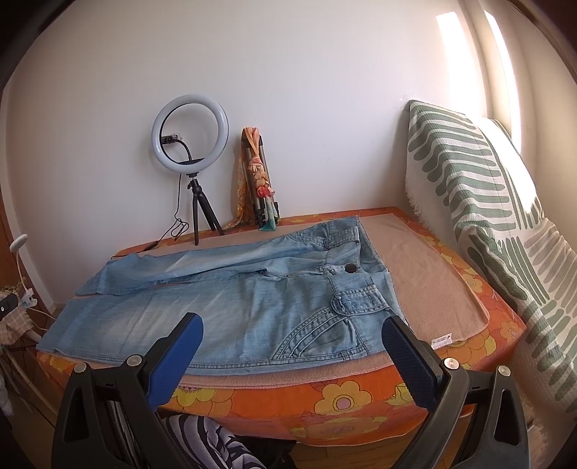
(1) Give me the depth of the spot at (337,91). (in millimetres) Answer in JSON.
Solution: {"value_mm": 590}
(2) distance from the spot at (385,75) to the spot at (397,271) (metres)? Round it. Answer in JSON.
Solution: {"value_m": 0.67}
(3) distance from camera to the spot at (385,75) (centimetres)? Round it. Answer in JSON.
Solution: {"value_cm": 55}
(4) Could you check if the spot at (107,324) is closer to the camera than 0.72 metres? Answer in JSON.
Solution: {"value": true}
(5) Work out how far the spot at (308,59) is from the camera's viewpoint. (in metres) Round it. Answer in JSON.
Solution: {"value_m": 0.53}
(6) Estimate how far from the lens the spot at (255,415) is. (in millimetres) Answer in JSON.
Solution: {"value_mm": 225}
